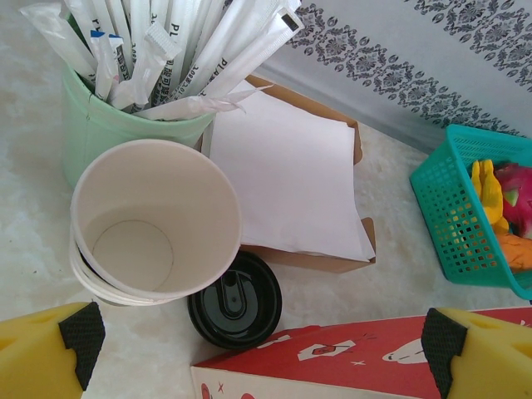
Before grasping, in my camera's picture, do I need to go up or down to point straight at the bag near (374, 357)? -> Down
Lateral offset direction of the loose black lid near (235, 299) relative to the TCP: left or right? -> Left
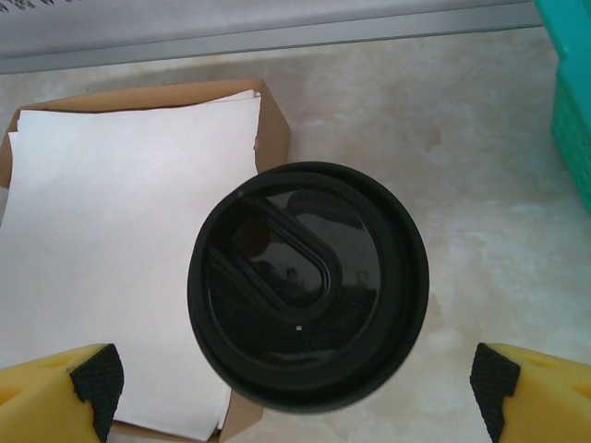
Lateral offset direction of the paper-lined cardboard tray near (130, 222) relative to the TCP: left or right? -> Left
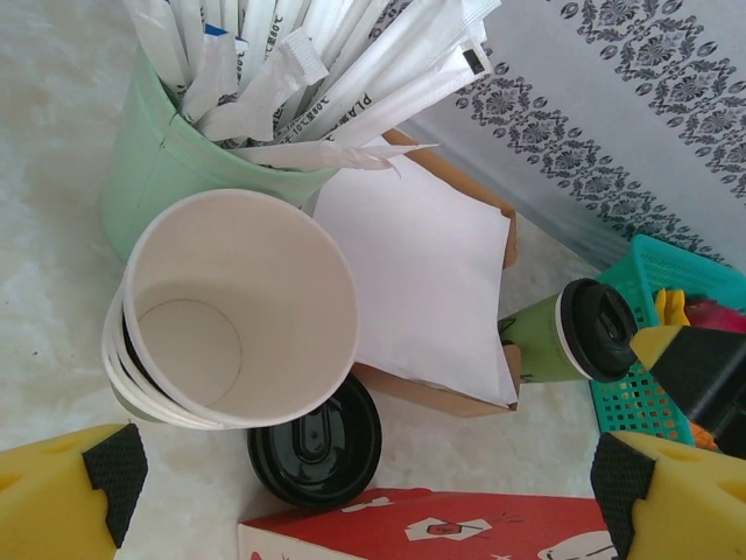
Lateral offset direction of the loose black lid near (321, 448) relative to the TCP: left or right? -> Left
